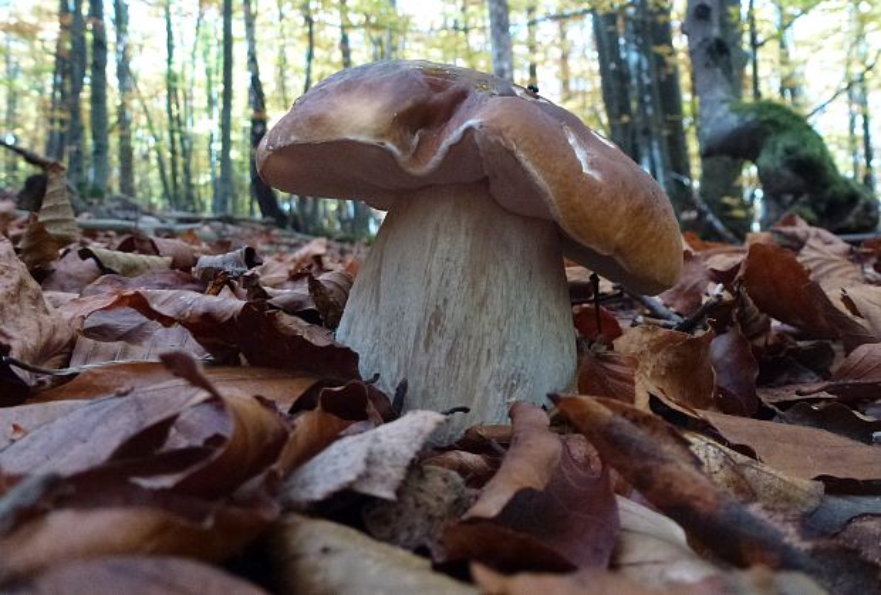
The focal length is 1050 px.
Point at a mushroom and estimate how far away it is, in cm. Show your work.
Pixel: (471, 226)
Edge pixels: (311, 90), (576, 357)
Size in the image = √((576 − 311)² + (357 − 90)²) = 376 px
Actual size ≈ 11.2 cm
Distance from the camera = focal length × actual size ÷ size in the image = 1050 × 11.2 ÷ 376 = 31.3 cm
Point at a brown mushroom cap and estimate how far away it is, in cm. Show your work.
Pixel: (471, 146)
Edge pixels: (294, 107), (675, 220)
Size in the image = √((675 − 294)² + (220 − 107)²) = 397 px
Actual size ≈ 11.1 cm
Distance from the camera = focal length × actual size ÷ size in the image = 1050 × 11.1 ÷ 397 = 29.4 cm
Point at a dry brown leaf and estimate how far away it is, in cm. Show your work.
Pixel: (246, 333)
Edge pixels: (118, 296), (357, 364)
Size in the image = √((357 − 118)² + (364 − 296)²) = 248 px
Actual size ≈ 7.3 cm
Distance from the camera = focal length × actual size ÷ size in the image = 1050 × 7.3 ÷ 248 = 30.9 cm
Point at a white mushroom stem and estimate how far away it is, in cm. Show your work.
Pixel: (462, 304)
Edge pixels: (385, 219), (544, 401)
Size in the image = √((544 − 385)² + (401 − 219)²) = 242 px
Actual size ≈ 7.4 cm
Distance from the camera = focal length × actual size ÷ size in the image = 1050 × 7.4 ÷ 242 = 32.1 cm
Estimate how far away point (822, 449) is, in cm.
29.8
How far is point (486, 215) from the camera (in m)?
0.319
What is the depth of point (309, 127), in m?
0.291
